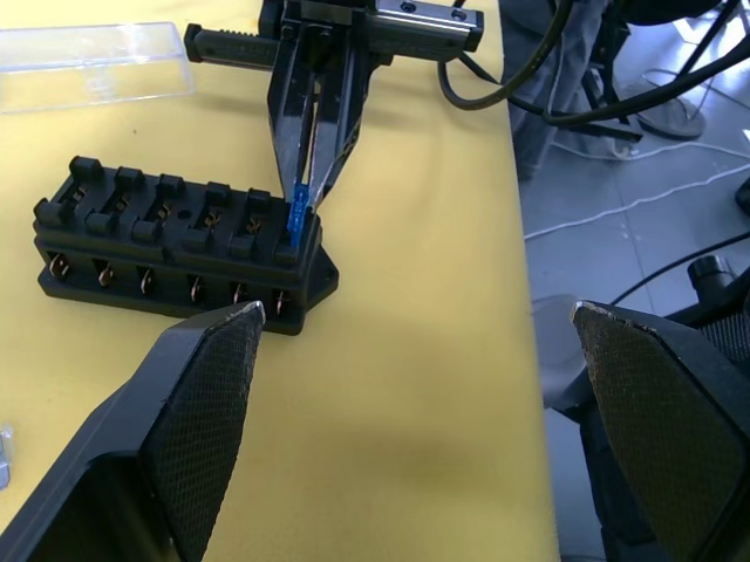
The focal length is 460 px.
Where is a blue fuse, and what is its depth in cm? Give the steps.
Pixel: (295, 225)
Edge pixels: (291, 244), (303, 183)
Apparent size = √((303 − 291)² + (244 − 183)²) = 62 px
Real size ≈ 2.2 cm
Distance from the camera = focal length × real size / apparent size = 460 × 2.2 / 62 = 16.3 cm
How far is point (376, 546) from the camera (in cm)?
13.6
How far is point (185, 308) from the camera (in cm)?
16.5
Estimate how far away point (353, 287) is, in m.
0.196
